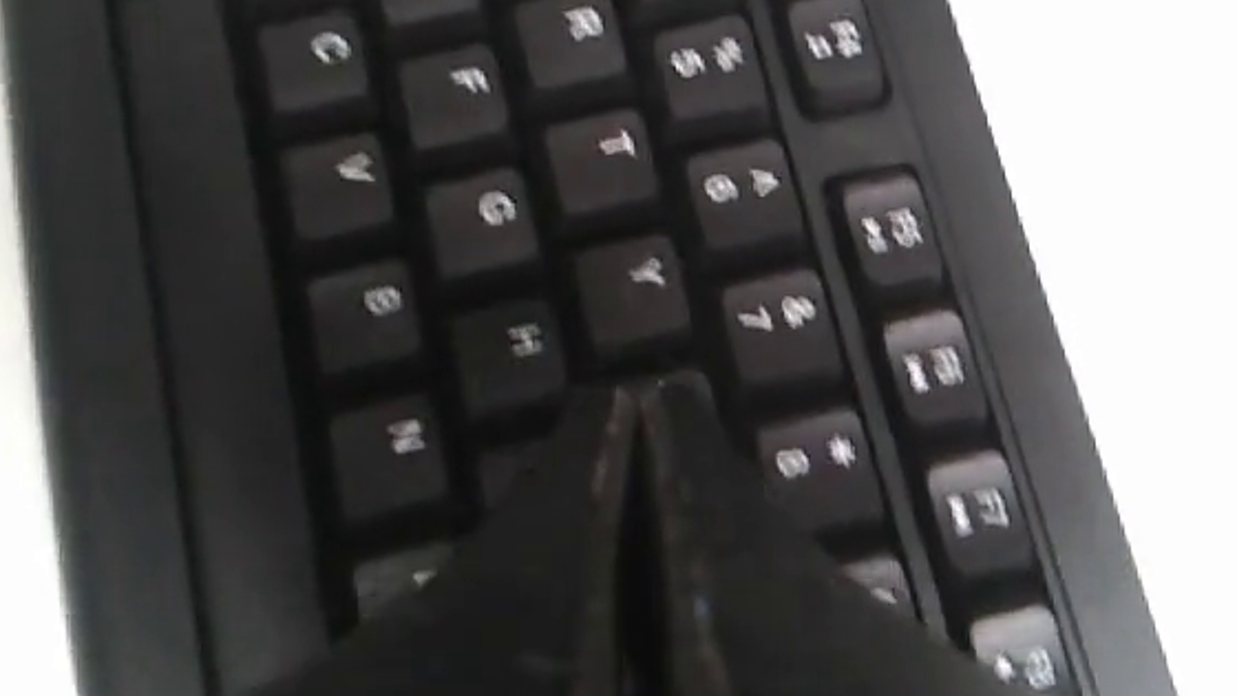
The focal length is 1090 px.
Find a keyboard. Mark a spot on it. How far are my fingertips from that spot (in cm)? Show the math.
Where the fingertips would meet: pixel (635, 524), depth: about 12.0 cm
Keyboard: pixel (473, 74), depth: about 16.2 cm
Forward = object depth - fingertip depth = 16.2 - 12.0 = 4.2 cm
Right of the fingertips: about -2.4 cm
Down from the fingertips: about -5.5 cm
Straight-line distance = sqrt(forward^2 + right^2 + down^2) = sqrt(4.2^2 + (-2.4)^2 + (-5.5)^2) = 7.3 cm
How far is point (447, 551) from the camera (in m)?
0.147
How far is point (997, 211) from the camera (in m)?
0.159
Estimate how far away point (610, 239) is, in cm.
15.8
